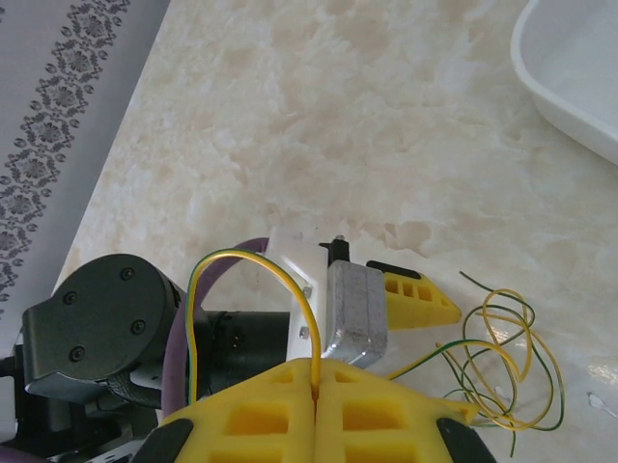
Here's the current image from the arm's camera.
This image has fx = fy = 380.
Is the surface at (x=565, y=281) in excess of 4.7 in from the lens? Yes.
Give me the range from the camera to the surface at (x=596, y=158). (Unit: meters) The depth is 0.251 m.
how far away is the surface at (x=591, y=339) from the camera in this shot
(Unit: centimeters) 23.1 cm, roughly.
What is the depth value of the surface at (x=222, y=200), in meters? Its depth is about 0.435 m.
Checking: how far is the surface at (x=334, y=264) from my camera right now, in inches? 6.6 in, roughly.
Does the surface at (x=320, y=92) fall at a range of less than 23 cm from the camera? No.
